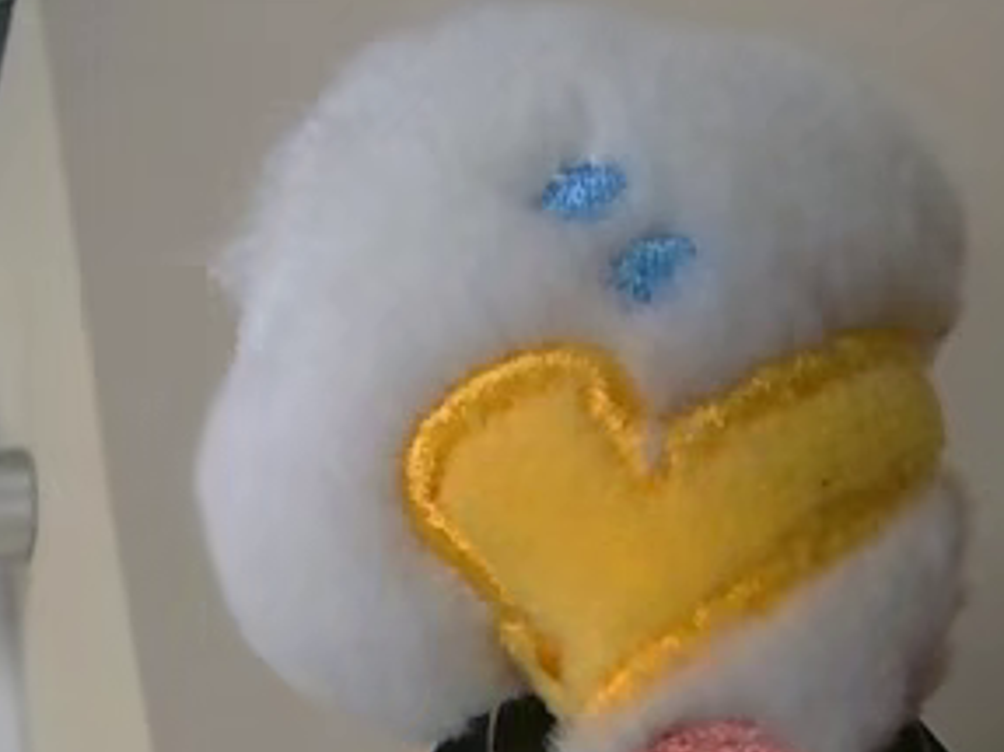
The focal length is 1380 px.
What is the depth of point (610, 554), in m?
0.071
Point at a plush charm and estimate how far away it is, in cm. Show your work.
Location: (578, 431)
Edge pixels: (211, 540), (946, 635)
Apparent size = √((946 - 211)² + (635 - 540)²) = 741 px
Real size ≈ 4.2 cm
Distance from the camera = focal length · real size / apparent size = 1380 · 4.2 / 741 = 7.8 cm
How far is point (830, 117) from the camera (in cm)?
7.6
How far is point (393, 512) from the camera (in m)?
0.074
